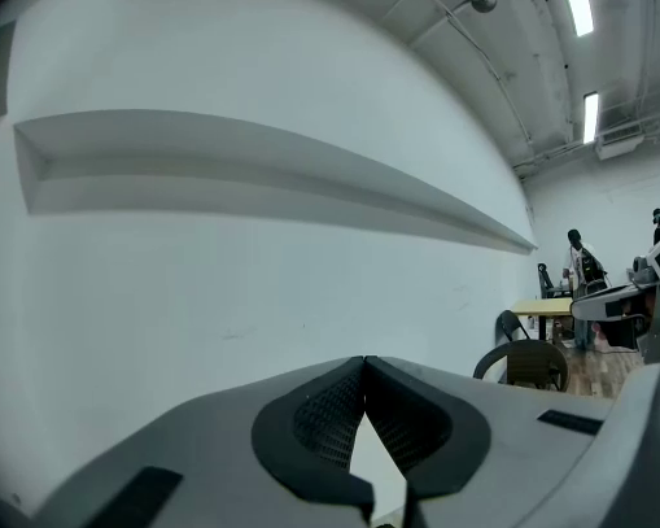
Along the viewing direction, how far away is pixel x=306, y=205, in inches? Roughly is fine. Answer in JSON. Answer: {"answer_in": 19}
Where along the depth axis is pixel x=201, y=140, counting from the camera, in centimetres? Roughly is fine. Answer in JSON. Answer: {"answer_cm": 29}
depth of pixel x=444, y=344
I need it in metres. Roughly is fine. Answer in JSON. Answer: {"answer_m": 0.74}
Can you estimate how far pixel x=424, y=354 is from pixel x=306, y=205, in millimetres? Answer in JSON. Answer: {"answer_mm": 691}
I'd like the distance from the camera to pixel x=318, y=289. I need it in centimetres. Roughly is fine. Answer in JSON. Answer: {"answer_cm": 49}
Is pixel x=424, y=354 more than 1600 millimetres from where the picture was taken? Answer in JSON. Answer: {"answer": false}
